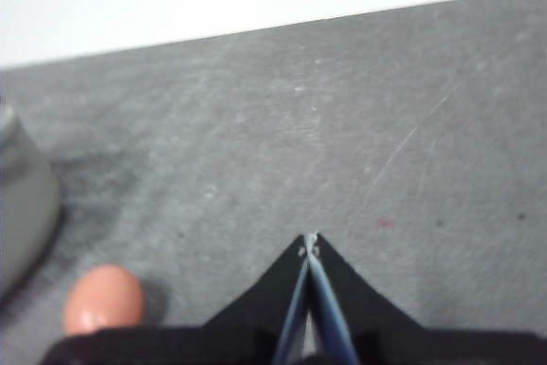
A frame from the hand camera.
[request] How far left or right should I steer the arm to line up with the egg, in cm? Format: JSON Count right as positive.
[reply] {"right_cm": -11.2}
[request] In the wrist camera, up or down from the end effector centerline, how far is the egg, in cm? Format: JSON Use signs: + is up.
[reply] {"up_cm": -8.0}
[request] Along the line the hand is pointing, how far ahead of the fingertips does the egg lie, in cm? Format: JSON
[reply] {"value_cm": 7.4}
